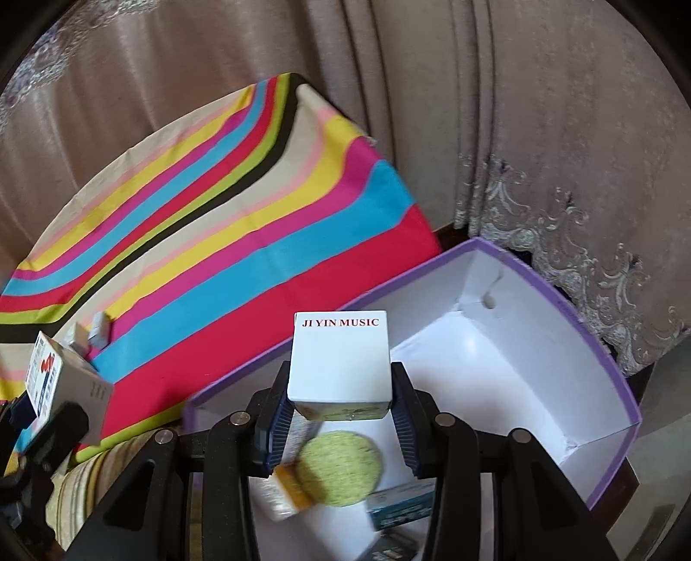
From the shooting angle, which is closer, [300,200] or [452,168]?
[300,200]

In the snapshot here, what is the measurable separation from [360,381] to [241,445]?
5.0cm

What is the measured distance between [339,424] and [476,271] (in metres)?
0.212

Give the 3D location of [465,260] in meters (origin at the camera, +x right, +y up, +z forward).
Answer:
(0.122, 0.038, 0.238)

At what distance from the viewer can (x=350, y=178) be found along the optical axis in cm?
29.6

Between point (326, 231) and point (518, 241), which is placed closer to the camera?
point (326, 231)

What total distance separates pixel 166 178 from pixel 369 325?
604 mm

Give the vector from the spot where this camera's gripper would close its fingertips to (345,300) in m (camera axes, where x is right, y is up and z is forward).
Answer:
(0.004, 0.035, 0.090)

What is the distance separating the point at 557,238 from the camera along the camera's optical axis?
0.617 metres

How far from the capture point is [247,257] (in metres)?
0.279

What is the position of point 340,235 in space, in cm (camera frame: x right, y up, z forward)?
(0.1, 6.6, 26.9)

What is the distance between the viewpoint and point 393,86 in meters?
0.503

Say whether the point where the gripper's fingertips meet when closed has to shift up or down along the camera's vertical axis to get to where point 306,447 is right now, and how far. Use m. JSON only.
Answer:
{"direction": "down", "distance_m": 0.110}

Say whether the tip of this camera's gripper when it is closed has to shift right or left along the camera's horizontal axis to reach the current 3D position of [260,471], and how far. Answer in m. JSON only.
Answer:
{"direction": "left", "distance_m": 0.025}

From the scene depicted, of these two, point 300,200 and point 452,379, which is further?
point 300,200

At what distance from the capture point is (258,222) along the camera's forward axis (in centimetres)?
31.9

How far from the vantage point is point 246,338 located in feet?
0.705

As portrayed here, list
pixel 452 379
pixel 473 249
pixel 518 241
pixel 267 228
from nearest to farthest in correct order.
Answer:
pixel 473 249
pixel 452 379
pixel 267 228
pixel 518 241

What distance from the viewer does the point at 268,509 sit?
154mm

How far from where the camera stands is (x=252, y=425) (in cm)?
7.6

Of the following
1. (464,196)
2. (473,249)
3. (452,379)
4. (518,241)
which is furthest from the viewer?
(464,196)

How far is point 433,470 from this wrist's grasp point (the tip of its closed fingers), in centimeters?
7.2

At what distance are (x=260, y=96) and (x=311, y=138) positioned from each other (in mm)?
233

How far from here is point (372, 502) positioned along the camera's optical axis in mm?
185

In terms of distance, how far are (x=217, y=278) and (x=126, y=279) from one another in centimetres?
21.5

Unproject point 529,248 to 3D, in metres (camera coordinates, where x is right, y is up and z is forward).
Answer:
(0.694, 0.187, 0.785)

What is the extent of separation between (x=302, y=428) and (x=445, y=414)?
0.193 m
